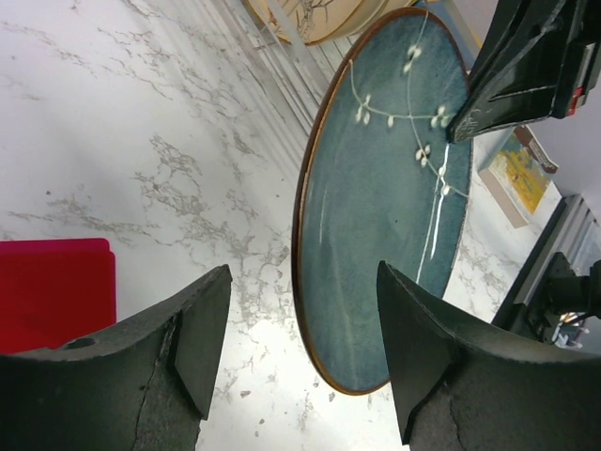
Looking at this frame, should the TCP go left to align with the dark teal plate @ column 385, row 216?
Nope
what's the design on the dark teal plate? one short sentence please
it has thin pale branches with little white buds on them.
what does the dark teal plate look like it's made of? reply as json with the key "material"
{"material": "ceramic"}
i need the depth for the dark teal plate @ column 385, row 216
About 21.9 centimetres
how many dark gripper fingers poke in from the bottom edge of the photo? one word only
two
